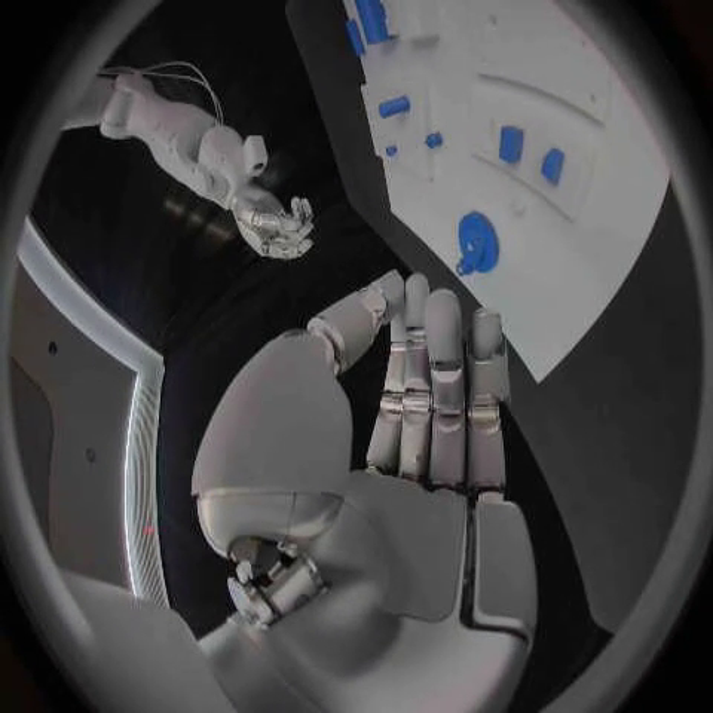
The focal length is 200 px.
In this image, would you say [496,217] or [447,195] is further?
[447,195]

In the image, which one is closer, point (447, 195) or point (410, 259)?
point (447, 195)

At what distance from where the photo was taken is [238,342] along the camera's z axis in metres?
0.990

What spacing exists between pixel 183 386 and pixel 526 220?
1546 millimetres

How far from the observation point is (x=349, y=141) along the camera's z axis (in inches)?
15.62

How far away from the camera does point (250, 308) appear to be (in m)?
1.061

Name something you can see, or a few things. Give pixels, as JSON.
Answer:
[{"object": "board", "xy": [594, 192]}]

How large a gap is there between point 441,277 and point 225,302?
1310 millimetres

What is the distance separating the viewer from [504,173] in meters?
0.128

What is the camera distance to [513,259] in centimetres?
17.2

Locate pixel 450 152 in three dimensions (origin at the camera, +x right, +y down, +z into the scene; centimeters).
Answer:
(10.2, -18.4, 17.0)

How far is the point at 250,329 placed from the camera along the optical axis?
1.005 metres

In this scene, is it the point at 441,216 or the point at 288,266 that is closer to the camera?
the point at 441,216

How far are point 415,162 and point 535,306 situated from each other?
210 millimetres

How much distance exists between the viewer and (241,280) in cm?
116.0

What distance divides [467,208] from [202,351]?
1.397m

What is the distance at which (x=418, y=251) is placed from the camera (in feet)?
1.322

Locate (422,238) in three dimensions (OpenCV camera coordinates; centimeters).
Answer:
(11.5, -17.5, 34.1)
